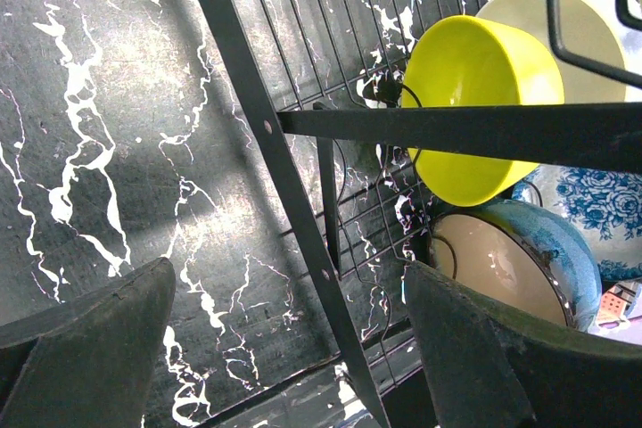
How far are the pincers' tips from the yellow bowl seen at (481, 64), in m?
approx. 0.199 meters
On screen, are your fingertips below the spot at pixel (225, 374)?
no
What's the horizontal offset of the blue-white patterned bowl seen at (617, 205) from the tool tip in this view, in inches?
right 11.0 inches
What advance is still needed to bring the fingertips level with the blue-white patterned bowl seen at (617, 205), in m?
approx. 0.135 meters
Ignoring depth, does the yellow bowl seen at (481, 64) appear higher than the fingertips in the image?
yes
